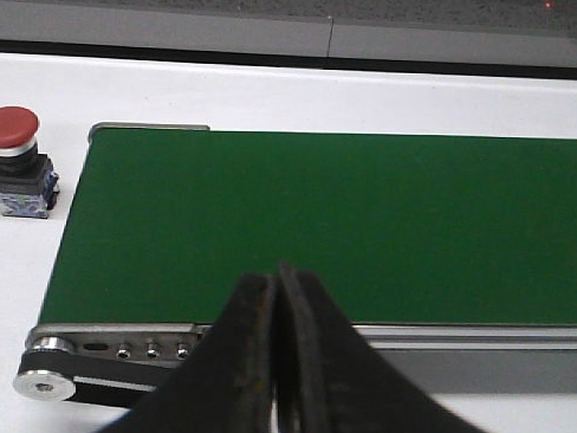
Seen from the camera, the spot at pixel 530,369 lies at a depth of 36.3 centimeters.
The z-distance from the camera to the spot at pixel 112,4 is 51.9 centimeters.
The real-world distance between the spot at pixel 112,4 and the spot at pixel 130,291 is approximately 32.9 centimeters.
